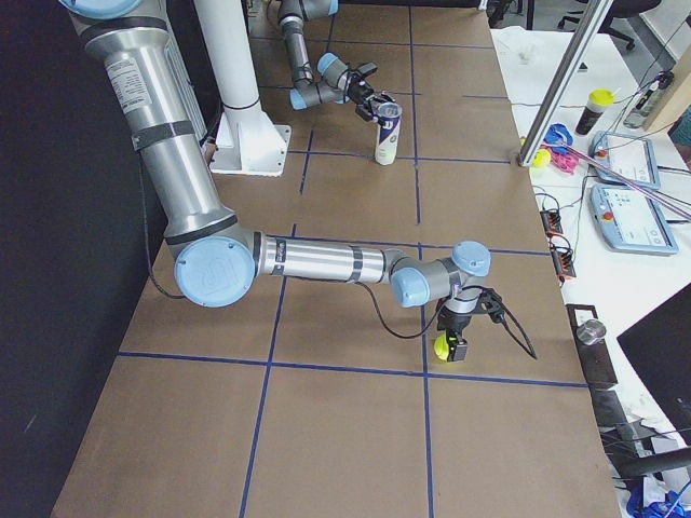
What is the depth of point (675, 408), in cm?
88.9
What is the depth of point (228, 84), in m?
1.208
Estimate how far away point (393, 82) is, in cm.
175.4
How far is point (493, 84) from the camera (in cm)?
174.4
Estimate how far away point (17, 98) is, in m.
0.747
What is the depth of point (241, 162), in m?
1.413
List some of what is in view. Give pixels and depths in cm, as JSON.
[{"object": "small metal cup", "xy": [592, 331], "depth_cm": 108.4}, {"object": "orange black circuit board", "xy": [551, 218], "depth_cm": 138.0}, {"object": "cup with yellow lid", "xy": [598, 99], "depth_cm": 156.4}, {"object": "spare tennis ball on desk", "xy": [541, 158], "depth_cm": 154.4}, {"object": "aluminium frame post", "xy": [591, 17], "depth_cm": 102.1}]
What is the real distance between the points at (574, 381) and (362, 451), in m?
0.558
